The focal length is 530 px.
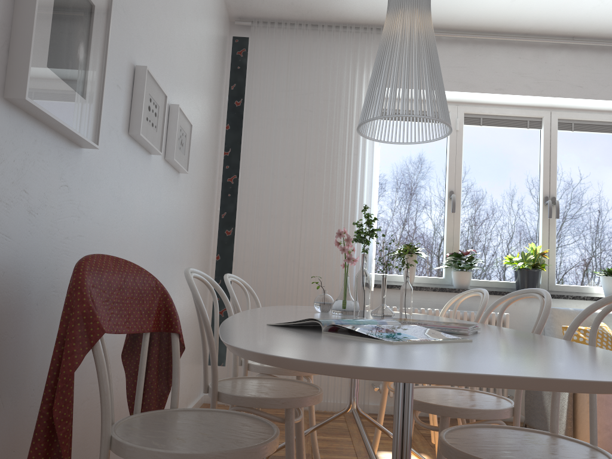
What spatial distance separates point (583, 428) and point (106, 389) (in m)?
2.59

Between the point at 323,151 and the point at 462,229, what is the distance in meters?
1.30

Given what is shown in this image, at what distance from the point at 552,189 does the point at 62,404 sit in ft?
13.2

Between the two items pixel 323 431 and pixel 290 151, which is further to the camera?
pixel 290 151

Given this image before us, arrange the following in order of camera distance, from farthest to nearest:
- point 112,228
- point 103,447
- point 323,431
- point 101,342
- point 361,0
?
point 361,0
point 323,431
point 112,228
point 101,342
point 103,447

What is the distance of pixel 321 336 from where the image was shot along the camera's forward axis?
1.08 meters

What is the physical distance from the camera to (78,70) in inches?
57.3

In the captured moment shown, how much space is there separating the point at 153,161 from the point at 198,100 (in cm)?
96

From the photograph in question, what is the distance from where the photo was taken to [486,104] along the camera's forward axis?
4306mm

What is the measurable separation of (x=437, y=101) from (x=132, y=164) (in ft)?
3.92

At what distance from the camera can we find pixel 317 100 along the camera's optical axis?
398cm

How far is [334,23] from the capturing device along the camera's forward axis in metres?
4.03

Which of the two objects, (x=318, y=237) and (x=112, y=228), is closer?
(x=112, y=228)

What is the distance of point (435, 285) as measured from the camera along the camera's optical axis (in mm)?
4167

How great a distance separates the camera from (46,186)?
1411 millimetres

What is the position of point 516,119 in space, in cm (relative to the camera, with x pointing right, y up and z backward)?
(171, 97, -430)

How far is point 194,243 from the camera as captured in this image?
3.30 m

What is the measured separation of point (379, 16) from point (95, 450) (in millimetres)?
3410

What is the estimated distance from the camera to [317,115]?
3.99 metres

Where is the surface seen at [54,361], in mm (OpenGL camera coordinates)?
(-564, -274, -1186)

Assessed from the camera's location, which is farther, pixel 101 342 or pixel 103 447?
pixel 101 342

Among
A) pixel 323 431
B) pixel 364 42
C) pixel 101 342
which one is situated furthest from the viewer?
pixel 364 42

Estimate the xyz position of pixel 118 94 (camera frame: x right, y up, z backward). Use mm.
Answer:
(-668, 512, -1883)
